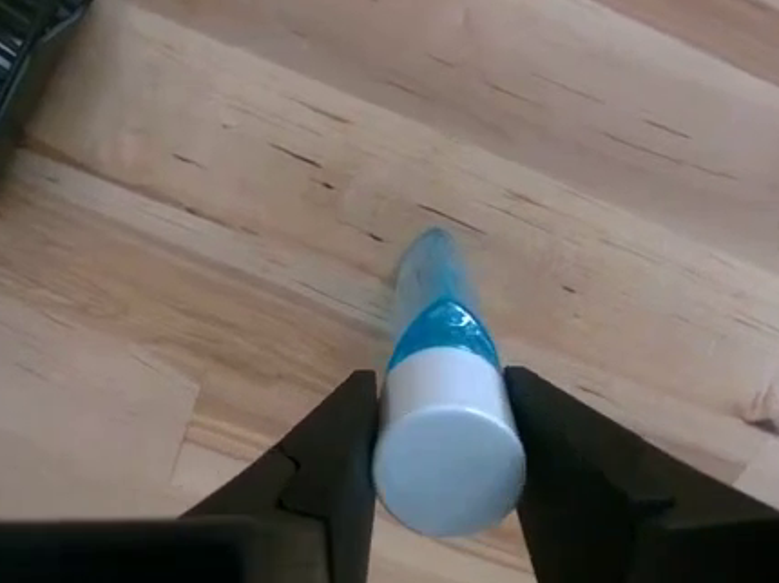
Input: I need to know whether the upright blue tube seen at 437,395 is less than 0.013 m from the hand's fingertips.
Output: No
